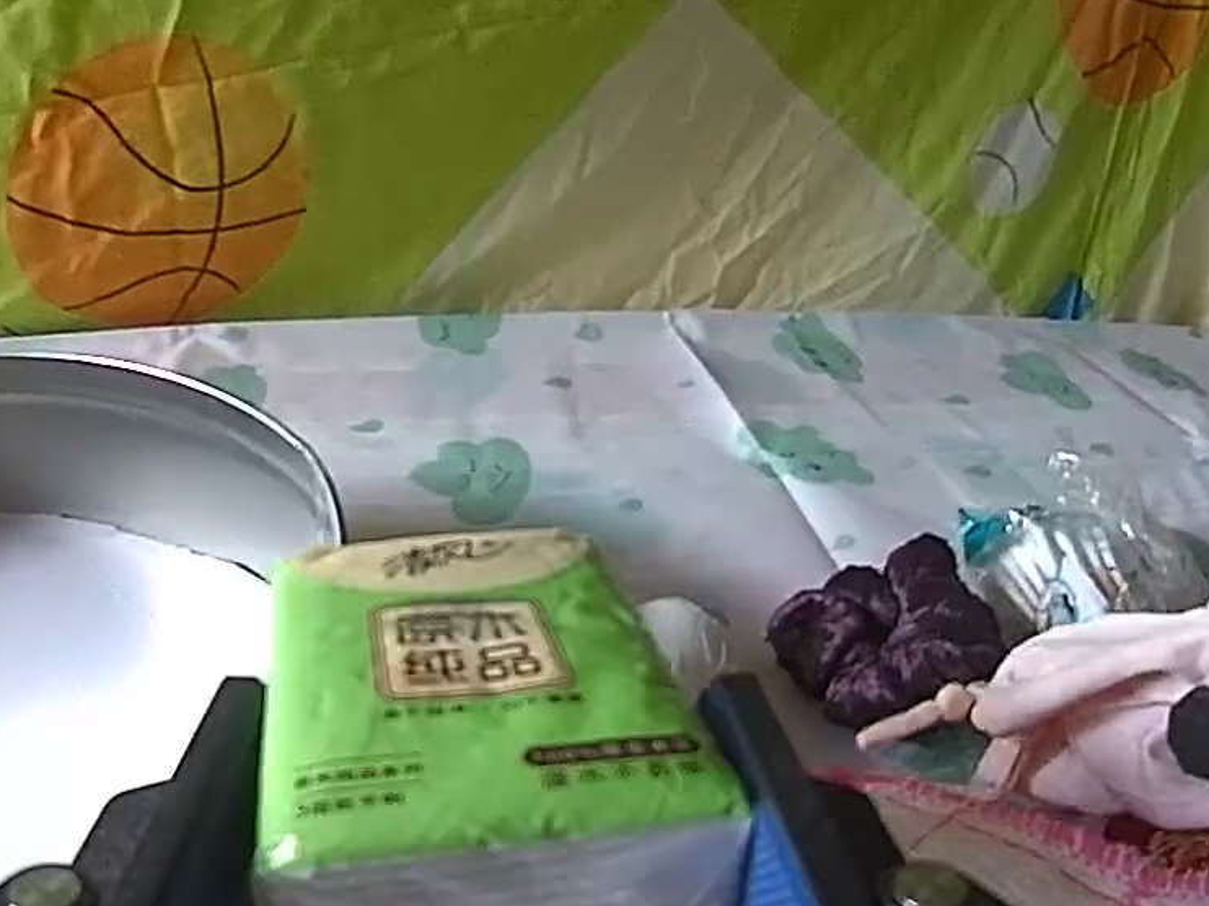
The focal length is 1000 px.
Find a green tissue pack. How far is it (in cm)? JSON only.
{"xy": [492, 784], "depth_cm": 9.2}
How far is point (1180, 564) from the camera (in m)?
0.242
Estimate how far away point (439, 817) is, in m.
0.088
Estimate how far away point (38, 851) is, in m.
0.190
